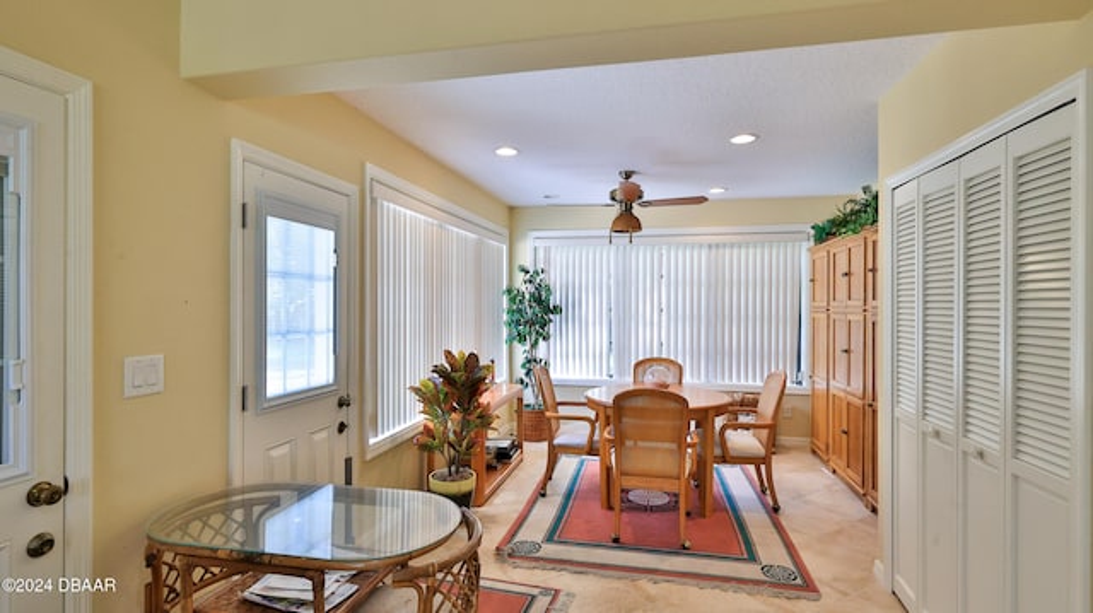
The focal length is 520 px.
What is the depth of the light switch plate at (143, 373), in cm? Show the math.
Opposite edges: (144, 355), (143, 396)
True span ≈ 13.6 cm
Span in the image = √((144 − 143)² + (396 − 355)²) = 41 px
Distance = focal length × true span ÷ span in the image = 520 × 13.6 ÷ 41 = 172.5 cm
